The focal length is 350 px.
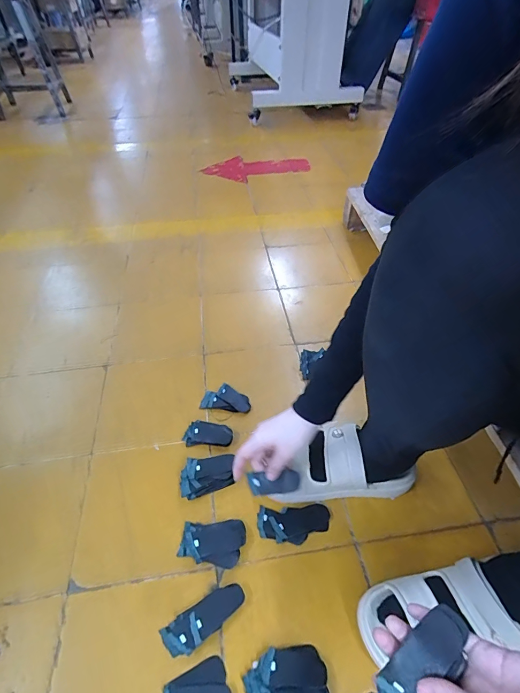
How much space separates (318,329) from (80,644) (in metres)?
0.645

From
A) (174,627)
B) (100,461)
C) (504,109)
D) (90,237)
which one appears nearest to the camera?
(504,109)

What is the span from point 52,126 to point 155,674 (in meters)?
2.443

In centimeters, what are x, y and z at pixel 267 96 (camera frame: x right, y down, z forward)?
(3.6, -114.9, 162.6)

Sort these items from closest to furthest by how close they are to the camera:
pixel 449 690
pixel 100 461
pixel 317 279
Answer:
pixel 449 690 < pixel 100 461 < pixel 317 279

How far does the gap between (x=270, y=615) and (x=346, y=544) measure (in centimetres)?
13.8

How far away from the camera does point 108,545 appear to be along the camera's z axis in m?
0.502

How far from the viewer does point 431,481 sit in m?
0.559

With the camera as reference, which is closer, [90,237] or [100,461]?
[100,461]

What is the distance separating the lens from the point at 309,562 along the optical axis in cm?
49.3

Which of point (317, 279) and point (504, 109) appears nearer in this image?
point (504, 109)

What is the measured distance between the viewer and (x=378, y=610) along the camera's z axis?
423 mm

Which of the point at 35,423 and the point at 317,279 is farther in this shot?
the point at 317,279

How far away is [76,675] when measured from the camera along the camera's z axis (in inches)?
16.28

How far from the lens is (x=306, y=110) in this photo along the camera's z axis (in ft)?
5.469

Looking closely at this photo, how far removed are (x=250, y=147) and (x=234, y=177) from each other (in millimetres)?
267

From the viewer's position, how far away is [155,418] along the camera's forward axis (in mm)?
641

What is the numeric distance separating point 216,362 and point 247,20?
7.424 ft

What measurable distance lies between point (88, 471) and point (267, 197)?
40.38 inches

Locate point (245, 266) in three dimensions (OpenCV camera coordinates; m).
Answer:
(-0.038, -0.213, 0.944)

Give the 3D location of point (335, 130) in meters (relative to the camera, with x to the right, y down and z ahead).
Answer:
(0.354, -1.016, 1.667)

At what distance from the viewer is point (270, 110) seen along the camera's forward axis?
1768 mm

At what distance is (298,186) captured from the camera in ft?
4.276
